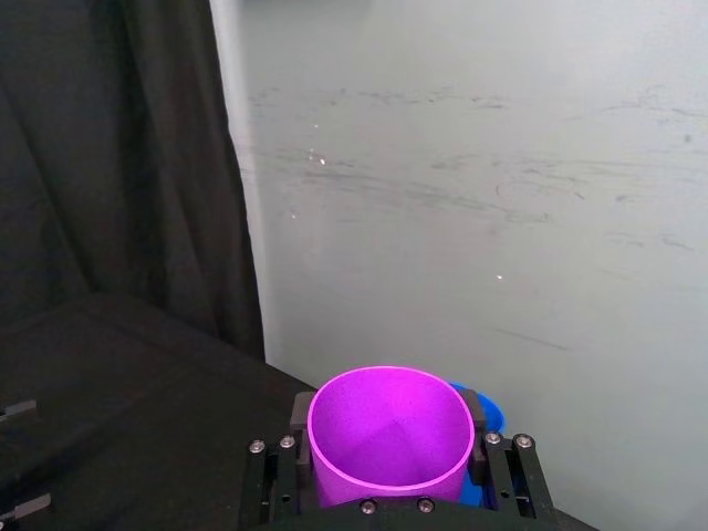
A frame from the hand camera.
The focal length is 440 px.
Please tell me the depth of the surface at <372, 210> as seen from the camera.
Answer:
The camera is 726 mm from the surface at <372, 210>.
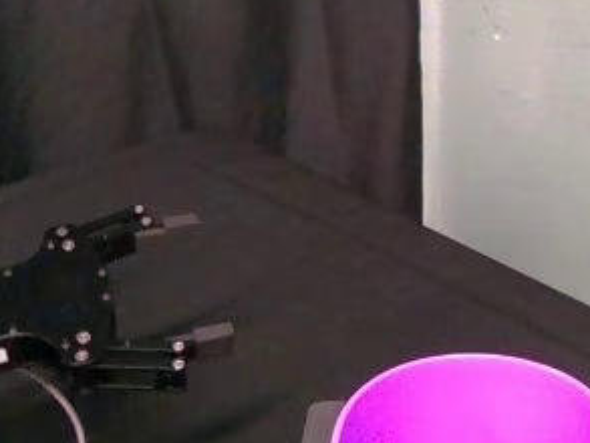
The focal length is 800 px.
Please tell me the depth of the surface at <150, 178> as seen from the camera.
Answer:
The camera is 810 mm from the surface at <150, 178>.
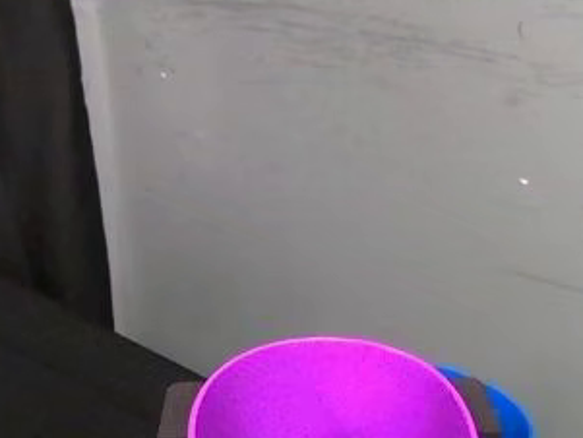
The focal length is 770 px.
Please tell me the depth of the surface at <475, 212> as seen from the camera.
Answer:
The camera is 680 mm from the surface at <475, 212>.
